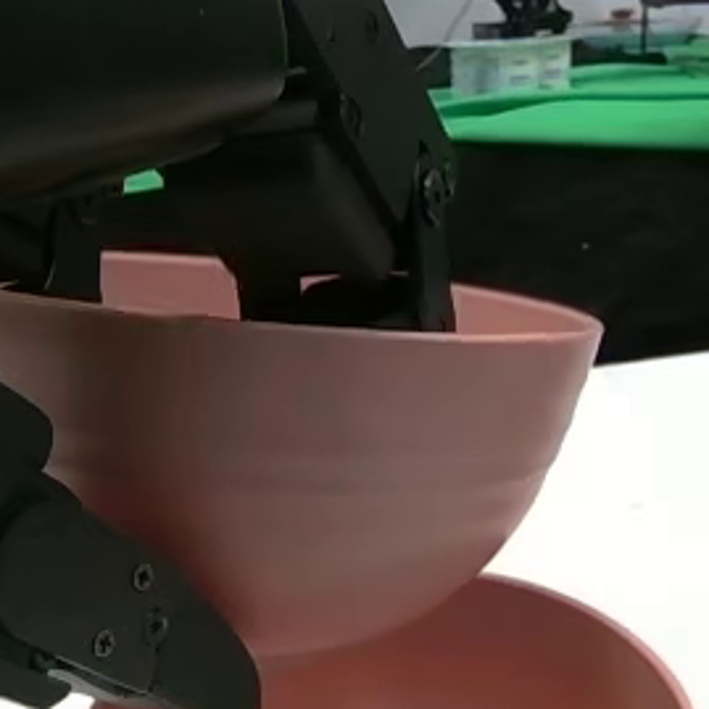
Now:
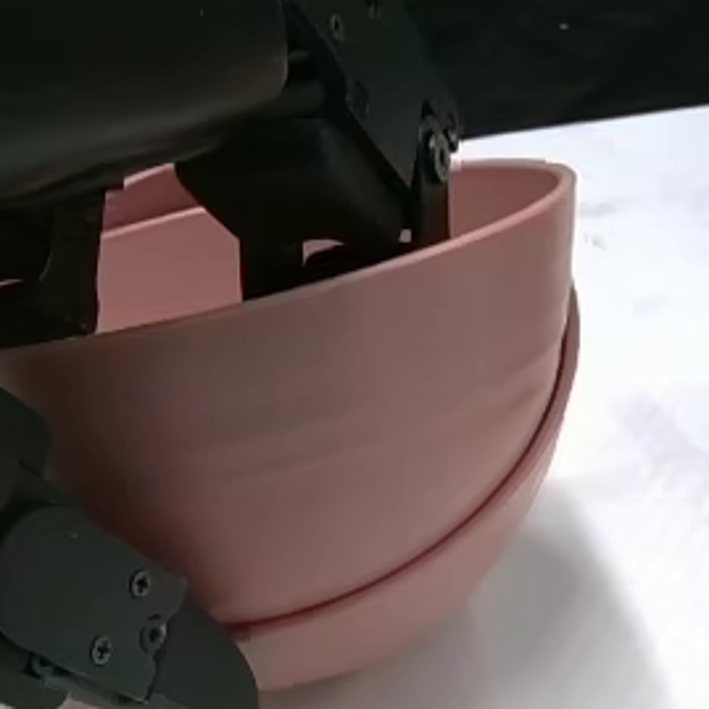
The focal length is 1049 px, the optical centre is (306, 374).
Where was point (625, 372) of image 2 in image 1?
[676, 660]
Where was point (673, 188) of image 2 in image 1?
[704, 444]
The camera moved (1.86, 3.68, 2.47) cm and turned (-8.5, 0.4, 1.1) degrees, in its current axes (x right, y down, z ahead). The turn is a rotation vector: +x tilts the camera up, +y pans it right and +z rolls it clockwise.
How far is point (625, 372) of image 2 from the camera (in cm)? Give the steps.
Match in image 1: (676, 660)
Lens distortion: small
Without the rotation = (676, 660) rotated by (8.5, -0.4, -1.1) degrees = (661, 491)
Disparity in y = 491 - 372 = 119 px
Pixels from centre = 491 - 374 = 117 px
Depth = (focal length * move down - pixels from centre * move ahead) / disparity = (1049 * 3.68 - 117 * 2.47) / 119 = (3860.32 - 288.99) / 119 = 3571.33 / 119 = 30.0 cm
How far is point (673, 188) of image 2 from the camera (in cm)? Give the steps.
Match in image 1: (704, 444)
Lens distortion: small
Without the rotation = (704, 444) rotated by (8.5, -0.4, -1.1) degrees = (696, 281)
Disparity in y = 281 - 188 = 93 px
Pixels from centre = 281 - 374 = -93 px
Depth = (focal length * move down - pixels from centre * move ahead) / disparity = (1049 * 3.68 - (-93) * 2.47) / 93 = (3860.32 - (-229.71)) / 93 = 4090.03 / 93 = 44.0 cm
